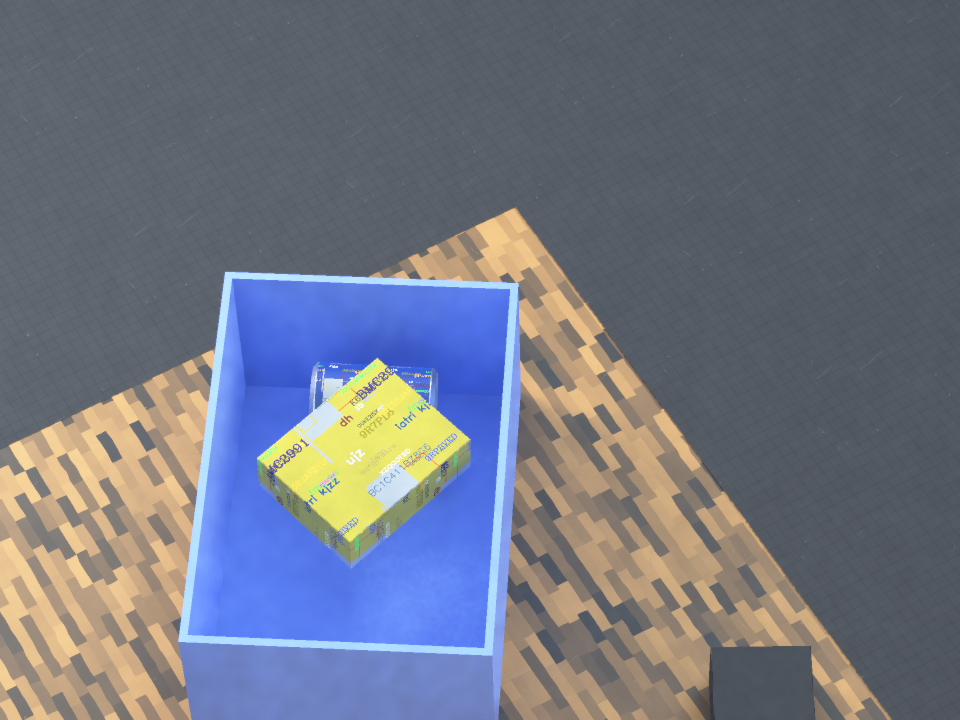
Find the distance between the box near (x=364, y=462) and the camera.
[1] 2.1 metres
[2] 3.2 metres
[3] 1.4 metres
[4] 4.8 metres
=> [2]
Which sits closer to the camera, the spot at pixel (x=957, y=413) or the spot at pixel (x=455, y=553), in this frame?
[1] the spot at pixel (x=957, y=413)
[2] the spot at pixel (x=455, y=553)
=> [2]
Compute the norm of the vector from the spot at pixel (x=538, y=20) to the box near (x=364, y=462).
[1] 1.6 metres
[2] 1.1 metres
[3] 0.8 metres
=> [1]
Less than 2 metres from the camera: is that where the spot at pixel (x=418, y=424) is?
[1] Yes
[2] No
=> [2]
What is the depth value of the spot at pixel (x=369, y=326)?
[1] 1.6 metres
[2] 2.3 metres
[3] 3.3 metres
[4] 1.1 metres
=> [3]
